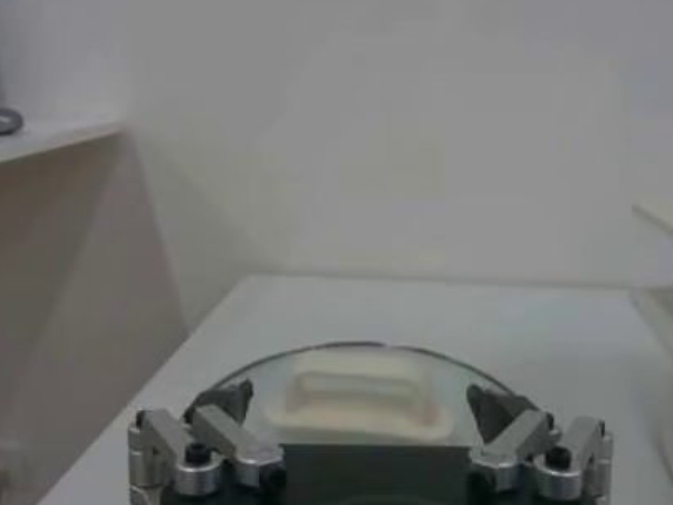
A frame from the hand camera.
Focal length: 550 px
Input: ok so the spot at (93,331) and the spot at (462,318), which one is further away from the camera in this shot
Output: the spot at (93,331)
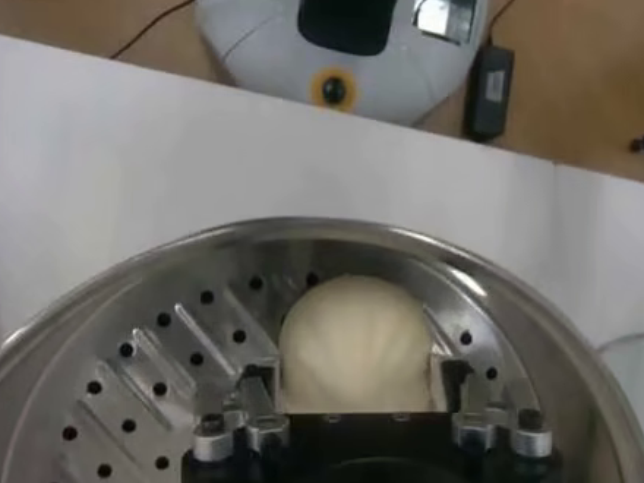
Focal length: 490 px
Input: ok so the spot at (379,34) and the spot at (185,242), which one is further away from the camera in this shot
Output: the spot at (379,34)
